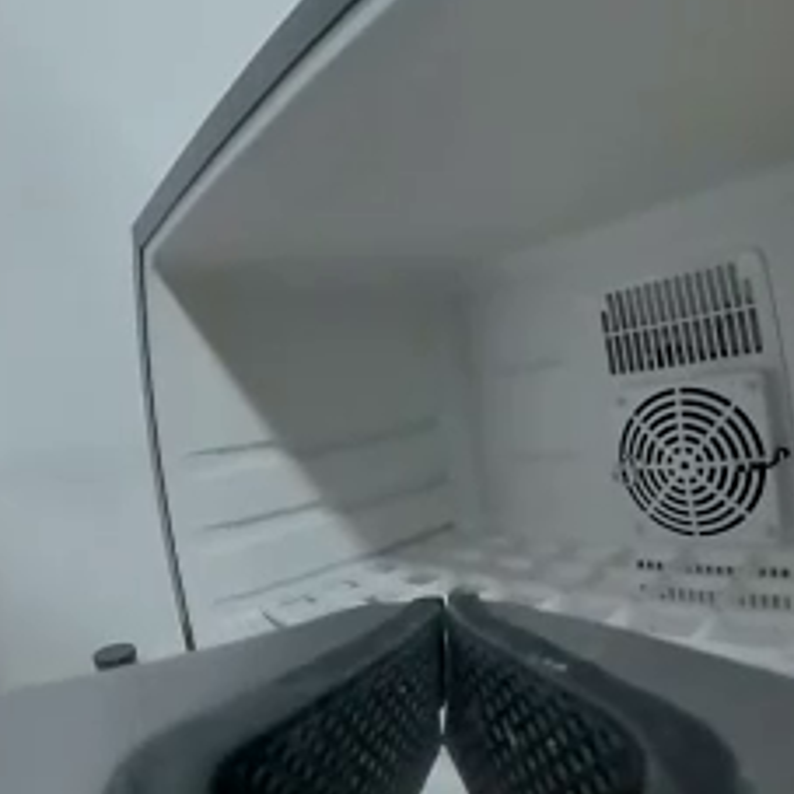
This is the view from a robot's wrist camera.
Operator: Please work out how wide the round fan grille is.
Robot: 7.6 centimetres.
